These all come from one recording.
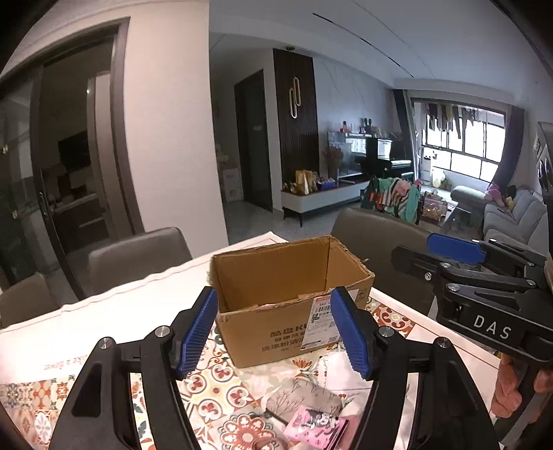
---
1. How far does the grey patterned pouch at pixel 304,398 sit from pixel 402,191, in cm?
roughly 130.4 cm
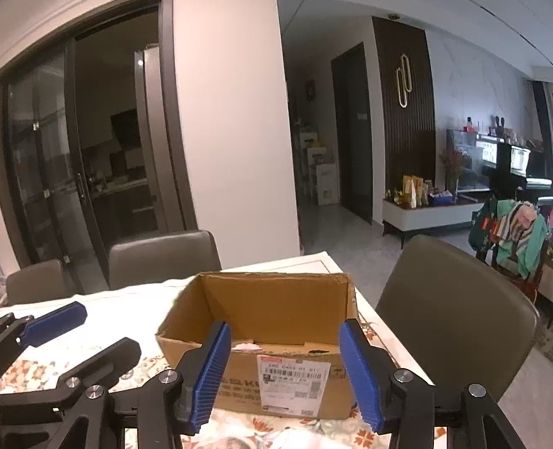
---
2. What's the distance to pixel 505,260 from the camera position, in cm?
roughly 89.5 cm
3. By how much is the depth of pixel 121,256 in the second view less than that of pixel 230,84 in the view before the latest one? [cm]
213.6 cm
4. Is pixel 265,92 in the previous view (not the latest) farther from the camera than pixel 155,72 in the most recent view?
yes
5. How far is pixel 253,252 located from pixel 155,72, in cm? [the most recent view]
roughly 128.5 cm
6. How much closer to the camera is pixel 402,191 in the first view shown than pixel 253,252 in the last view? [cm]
43.2 cm
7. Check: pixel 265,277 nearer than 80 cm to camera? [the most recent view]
yes
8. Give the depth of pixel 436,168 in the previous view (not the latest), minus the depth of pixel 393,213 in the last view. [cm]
146.0 cm
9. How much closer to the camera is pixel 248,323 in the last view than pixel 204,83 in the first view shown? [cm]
69.4 cm
